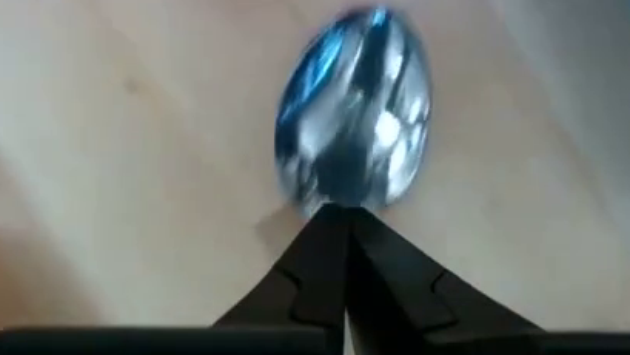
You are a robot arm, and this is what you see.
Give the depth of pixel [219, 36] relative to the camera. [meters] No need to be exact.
0.13 meters
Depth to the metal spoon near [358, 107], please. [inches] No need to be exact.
5 inches
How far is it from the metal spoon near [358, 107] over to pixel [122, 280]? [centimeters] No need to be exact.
8 centimeters
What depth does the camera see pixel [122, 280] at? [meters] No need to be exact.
0.15 meters
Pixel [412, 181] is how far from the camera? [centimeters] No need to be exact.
14 centimeters
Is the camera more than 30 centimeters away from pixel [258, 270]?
no
